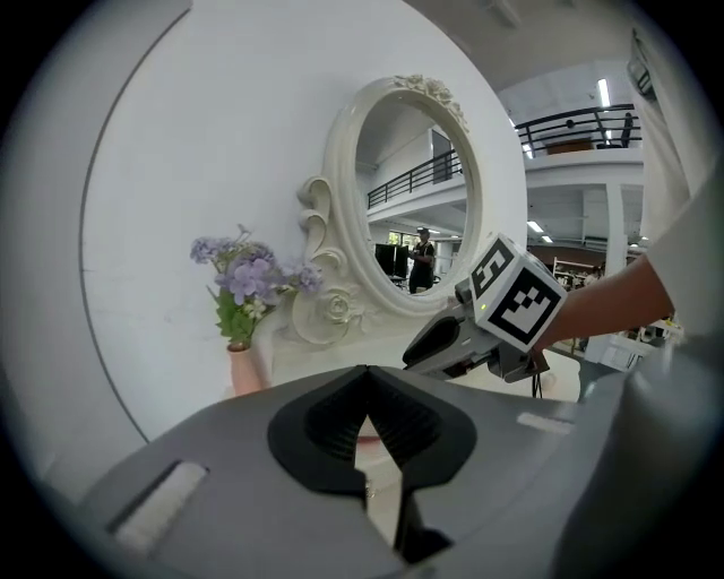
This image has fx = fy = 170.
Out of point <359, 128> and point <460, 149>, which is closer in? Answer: point <359, 128>
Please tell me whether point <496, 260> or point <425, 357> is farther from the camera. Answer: point <425, 357>
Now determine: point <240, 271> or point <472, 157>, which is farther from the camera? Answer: point <472, 157>
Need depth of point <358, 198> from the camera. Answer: ~29.7 centimetres
